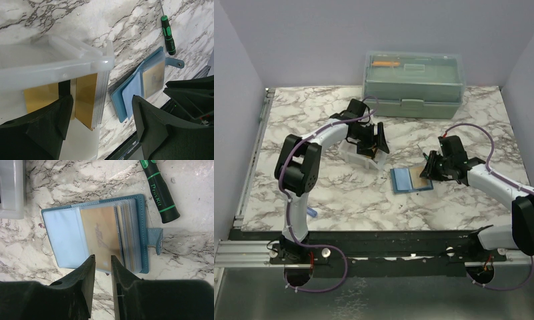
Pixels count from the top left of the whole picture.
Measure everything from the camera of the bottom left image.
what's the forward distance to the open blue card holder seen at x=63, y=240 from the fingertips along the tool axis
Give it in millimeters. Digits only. 50
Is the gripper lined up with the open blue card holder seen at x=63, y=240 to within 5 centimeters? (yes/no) no
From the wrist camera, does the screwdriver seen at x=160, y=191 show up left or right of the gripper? right
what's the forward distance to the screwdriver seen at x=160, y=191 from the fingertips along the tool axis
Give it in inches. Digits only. 1.4
